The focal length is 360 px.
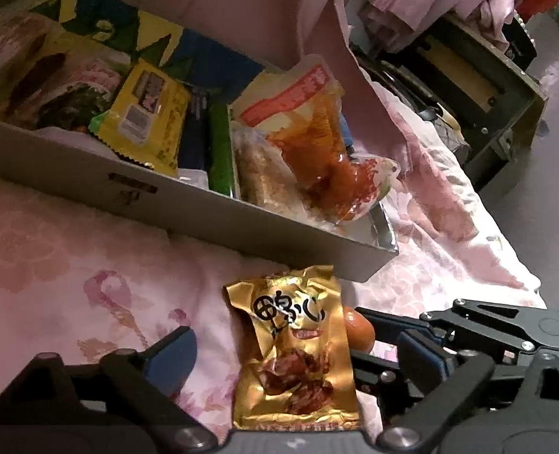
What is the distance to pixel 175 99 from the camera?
22.2 cm

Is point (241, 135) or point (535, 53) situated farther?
point (535, 53)

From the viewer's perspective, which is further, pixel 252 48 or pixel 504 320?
pixel 252 48

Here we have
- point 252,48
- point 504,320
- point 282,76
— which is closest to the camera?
point 504,320

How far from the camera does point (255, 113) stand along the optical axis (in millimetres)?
232

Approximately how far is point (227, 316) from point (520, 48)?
3.211 ft

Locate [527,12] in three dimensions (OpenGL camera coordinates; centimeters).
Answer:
(95.8, 87.8, -95.4)

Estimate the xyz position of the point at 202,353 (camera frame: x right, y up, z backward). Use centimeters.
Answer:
(-3.4, -5.5, -14.6)

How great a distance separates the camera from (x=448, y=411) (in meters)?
0.06

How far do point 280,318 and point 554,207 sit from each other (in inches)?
68.92

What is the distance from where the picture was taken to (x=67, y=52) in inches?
8.14

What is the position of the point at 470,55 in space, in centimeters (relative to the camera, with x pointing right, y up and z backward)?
(42.3, 39.7, -65.2)

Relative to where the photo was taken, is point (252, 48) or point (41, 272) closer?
point (41, 272)

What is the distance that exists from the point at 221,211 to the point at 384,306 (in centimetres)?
15.8

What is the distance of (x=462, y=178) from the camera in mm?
399

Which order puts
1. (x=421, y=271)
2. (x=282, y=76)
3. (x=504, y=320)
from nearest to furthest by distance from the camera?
(x=504, y=320) → (x=282, y=76) → (x=421, y=271)

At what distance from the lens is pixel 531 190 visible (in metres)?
1.43

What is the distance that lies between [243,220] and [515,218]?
1752mm

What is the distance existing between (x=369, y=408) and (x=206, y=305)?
10.3cm

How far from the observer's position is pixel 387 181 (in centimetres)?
22.5

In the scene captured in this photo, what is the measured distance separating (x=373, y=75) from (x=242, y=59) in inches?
10.90

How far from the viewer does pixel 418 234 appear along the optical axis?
33.6cm

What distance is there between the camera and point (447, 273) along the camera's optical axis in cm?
34.7
